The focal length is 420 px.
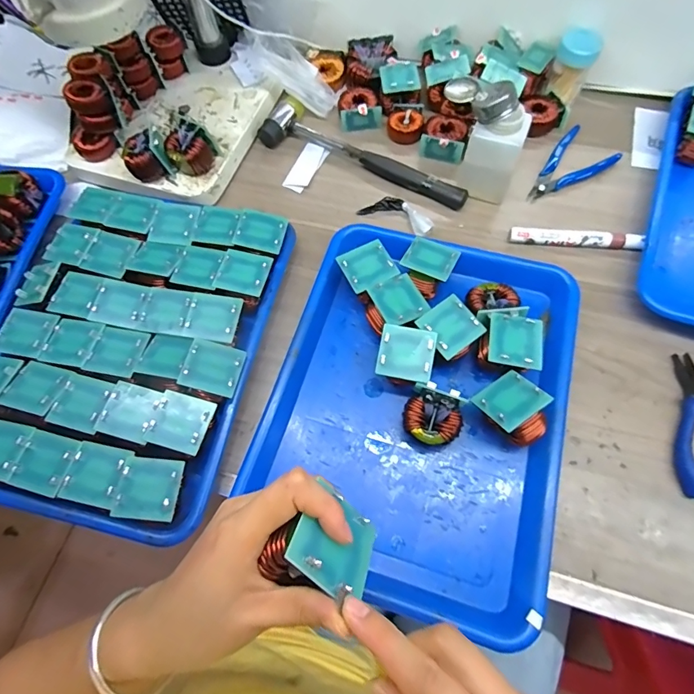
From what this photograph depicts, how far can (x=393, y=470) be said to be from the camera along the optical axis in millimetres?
370

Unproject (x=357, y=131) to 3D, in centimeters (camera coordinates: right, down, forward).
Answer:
(1.4, -28.0, 55.1)

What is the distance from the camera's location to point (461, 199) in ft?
1.564

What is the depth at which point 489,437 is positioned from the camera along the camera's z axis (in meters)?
0.378

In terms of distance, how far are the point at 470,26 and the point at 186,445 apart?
58.7 centimetres

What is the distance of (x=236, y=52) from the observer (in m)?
0.578

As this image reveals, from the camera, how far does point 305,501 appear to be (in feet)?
0.647

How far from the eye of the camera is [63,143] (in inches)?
21.08

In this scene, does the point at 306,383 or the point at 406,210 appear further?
the point at 406,210

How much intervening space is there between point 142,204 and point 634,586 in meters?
0.564

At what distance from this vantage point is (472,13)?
51.7cm

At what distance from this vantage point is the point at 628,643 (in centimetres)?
54.8

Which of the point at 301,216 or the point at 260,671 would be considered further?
the point at 301,216

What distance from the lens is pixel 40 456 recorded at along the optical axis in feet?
1.143

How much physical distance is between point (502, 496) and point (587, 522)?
70 mm

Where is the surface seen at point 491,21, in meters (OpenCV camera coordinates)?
(0.176, -0.397, 0.518)

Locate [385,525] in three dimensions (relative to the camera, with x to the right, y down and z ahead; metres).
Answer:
(0.032, 0.147, 0.350)

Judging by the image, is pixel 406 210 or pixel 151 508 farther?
pixel 406 210

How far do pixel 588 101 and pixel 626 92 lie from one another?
1.72 inches

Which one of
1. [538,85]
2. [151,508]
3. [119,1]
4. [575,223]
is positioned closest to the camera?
[151,508]

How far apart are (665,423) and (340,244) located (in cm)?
34.7

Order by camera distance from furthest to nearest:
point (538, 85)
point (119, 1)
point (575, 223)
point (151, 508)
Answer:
point (538, 85)
point (575, 223)
point (119, 1)
point (151, 508)

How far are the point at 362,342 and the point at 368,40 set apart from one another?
42.1 centimetres
